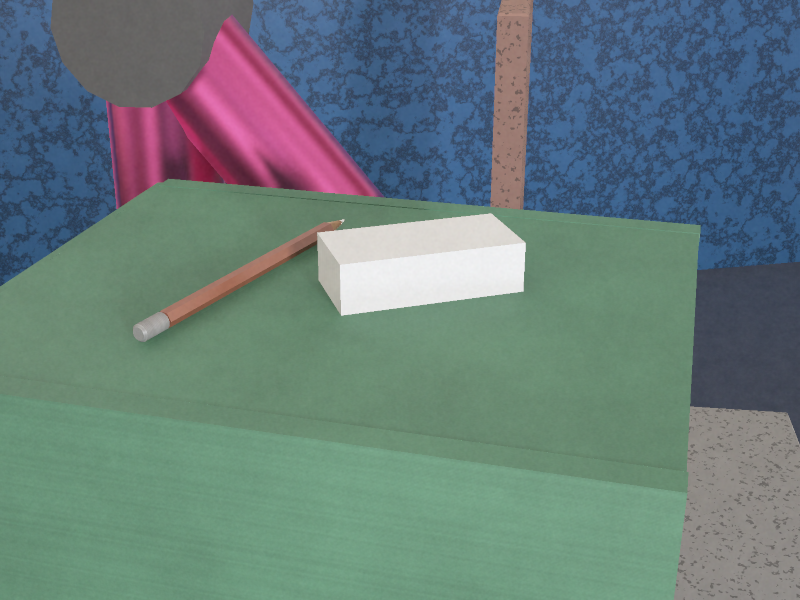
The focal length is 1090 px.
Please tell me the depth of the pencil located at 228,283 as seen from the camera. [inches]
About 17.6 inches
Depth reading at the block located at 419,263 in inches?
About 17.1 inches
Is pixel 327,577 set back farther from the camera than pixel 609,102? Write 1 for yes and 0 for no.
0
Pixel 477,566 and the pencil located at 228,283: distance in inches?
About 6.5 inches
Tell me the distance between the camera and pixel 311,170. [inches]
About 27.1 inches
Who's farther from the camera here, pixel 477,566 or pixel 656,107?
Pixel 656,107
Estimate the distance between the camera and pixel 301,346. [inches]
About 16.0 inches
What distance is pixel 382,576 from the camera at in inches?
About 14.2 inches
